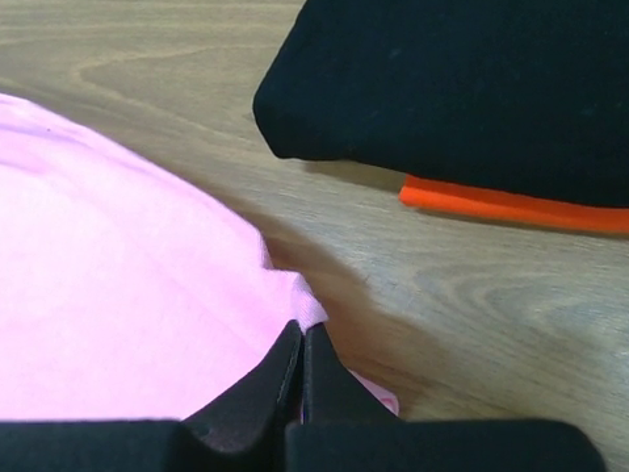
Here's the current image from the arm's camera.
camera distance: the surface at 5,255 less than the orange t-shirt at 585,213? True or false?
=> false
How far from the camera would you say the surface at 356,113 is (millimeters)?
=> It's 189 millimeters away.
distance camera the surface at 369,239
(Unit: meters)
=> 0.219 meters, roughly.
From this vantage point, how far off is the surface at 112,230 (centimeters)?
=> Depth: 27.7 centimeters.
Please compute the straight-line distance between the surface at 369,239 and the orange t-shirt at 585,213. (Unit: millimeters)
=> Best guess: 83 millimeters.
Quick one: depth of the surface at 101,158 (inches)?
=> 11.1 inches from the camera.
